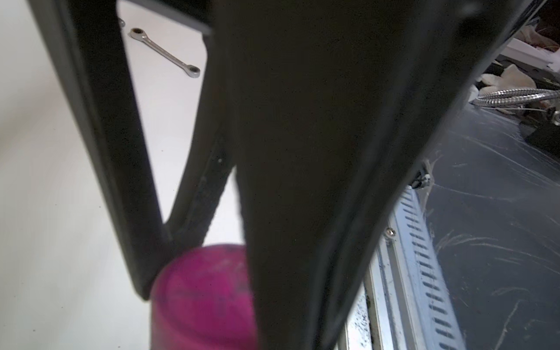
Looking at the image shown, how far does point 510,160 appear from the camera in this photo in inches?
22.05

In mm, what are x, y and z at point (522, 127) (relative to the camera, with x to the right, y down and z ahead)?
(459, -87, 666)

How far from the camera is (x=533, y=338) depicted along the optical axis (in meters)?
0.318

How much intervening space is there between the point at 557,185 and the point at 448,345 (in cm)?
42.1

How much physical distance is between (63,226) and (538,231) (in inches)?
21.62

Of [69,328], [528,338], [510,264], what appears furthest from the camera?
[510,264]

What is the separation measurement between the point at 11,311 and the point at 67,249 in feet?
0.159

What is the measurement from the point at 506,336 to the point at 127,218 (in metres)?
0.361

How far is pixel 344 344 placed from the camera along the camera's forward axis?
24.4 cm

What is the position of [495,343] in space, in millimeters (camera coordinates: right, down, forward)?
(183, 138, 297)

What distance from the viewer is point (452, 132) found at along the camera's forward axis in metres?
0.559

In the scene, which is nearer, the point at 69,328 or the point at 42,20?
the point at 42,20

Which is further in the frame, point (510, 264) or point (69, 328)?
point (510, 264)

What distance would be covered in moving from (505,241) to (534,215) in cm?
10.4

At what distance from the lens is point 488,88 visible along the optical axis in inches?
28.21

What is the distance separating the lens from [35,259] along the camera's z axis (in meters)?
0.182

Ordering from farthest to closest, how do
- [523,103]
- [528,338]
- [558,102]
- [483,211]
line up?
[523,103] > [558,102] > [483,211] > [528,338]

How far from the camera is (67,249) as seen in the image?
0.196 meters

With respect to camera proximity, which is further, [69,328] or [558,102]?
[558,102]

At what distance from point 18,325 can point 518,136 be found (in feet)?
2.583

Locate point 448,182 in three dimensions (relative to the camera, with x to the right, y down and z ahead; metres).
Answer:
(0.220, 0.009, 0.445)

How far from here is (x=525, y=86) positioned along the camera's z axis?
0.765m

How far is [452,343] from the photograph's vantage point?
0.279 metres
